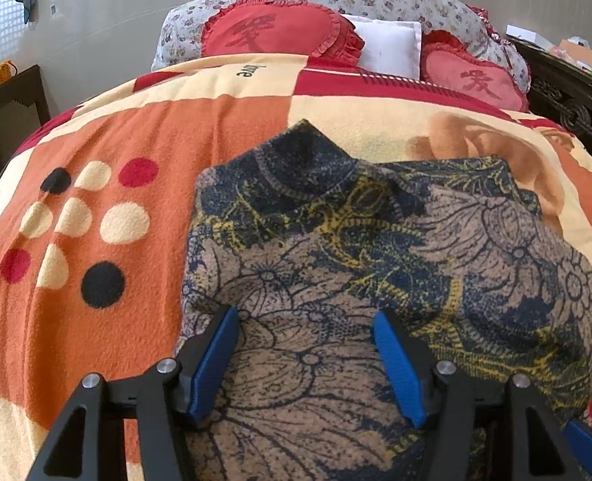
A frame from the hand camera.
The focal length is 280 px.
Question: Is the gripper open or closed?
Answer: Open

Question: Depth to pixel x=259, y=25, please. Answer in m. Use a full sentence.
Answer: Judging by eye, pixel x=259, y=25 is 0.491 metres from the camera.

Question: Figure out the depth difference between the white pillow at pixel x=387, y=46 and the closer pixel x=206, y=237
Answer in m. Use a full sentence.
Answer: The additional distance from the camera to the white pillow at pixel x=387, y=46, beyond pixel x=206, y=237, is 0.411 metres.

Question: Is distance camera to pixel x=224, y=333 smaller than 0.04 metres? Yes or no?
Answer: no

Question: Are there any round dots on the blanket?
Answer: Yes, there are.

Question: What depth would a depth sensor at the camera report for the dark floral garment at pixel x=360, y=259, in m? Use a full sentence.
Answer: The dark floral garment at pixel x=360, y=259 is at a depth of 0.125 metres.

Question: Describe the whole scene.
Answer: A patterned dark cloth lies on a bed covered with a colorful orange, cream and red blanket. Pillows rest at the head of the bed, with dark furniture on either side. Two blue-tipped gripper fingers reach in from the bottom.

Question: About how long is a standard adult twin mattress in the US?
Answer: About 75 inches (190 cm)

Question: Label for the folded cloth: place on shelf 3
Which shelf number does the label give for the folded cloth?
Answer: Shelf 3

